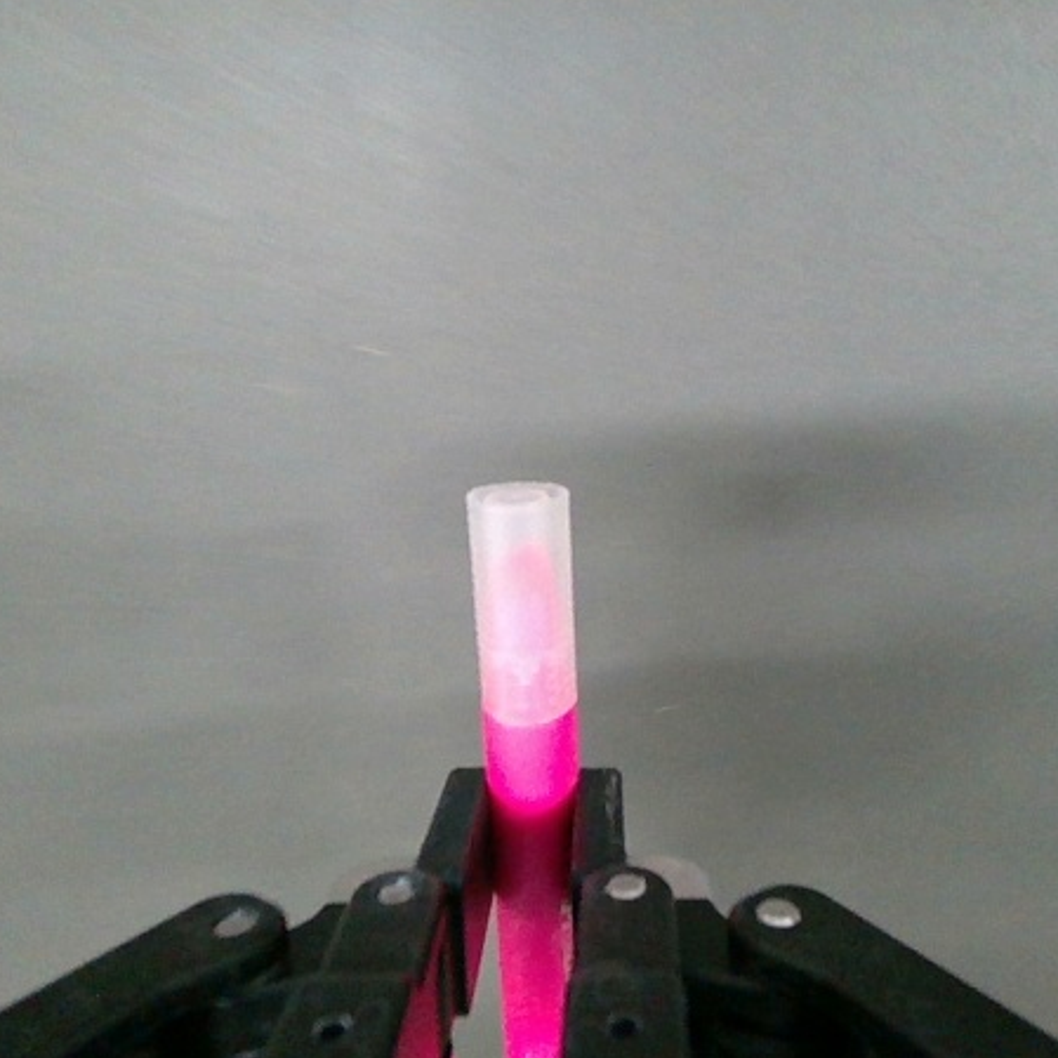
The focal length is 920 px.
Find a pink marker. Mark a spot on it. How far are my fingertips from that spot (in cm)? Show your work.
Where the fingertips would meet: pixel (536, 862), depth ≈ 16.4 cm
Pink marker: pixel (521, 519), depth ≈ 13.0 cm
Forward = object depth − fingertip depth = 13.0 − 16.4 = -3.4 cm
Right of the fingertips ≈ 0.0 cm
Down from the fingertips ≈ -6.2 cm
Straight-line distance = √(forward² + right² + down²) = √((-3.4)² + 0.0² + (-6.2)²) = 7.1 cm
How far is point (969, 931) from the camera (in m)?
0.275
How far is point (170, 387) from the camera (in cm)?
23.2
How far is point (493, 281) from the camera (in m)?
0.228
